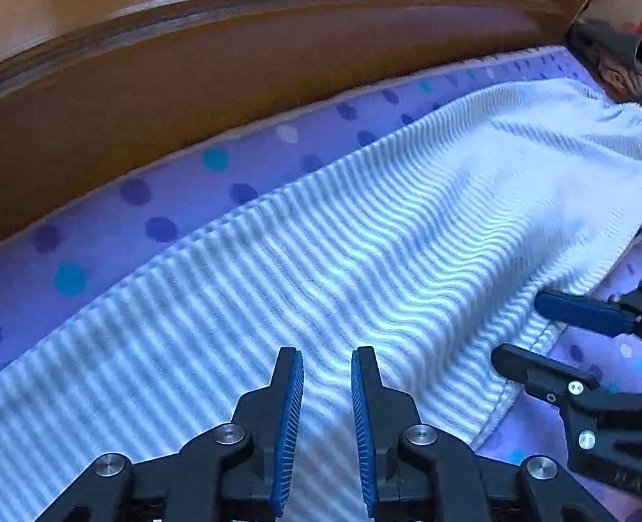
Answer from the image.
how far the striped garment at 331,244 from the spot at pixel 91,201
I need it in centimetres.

11.4

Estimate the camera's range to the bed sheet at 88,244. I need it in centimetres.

14.8

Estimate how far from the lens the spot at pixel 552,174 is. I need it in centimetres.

27.2

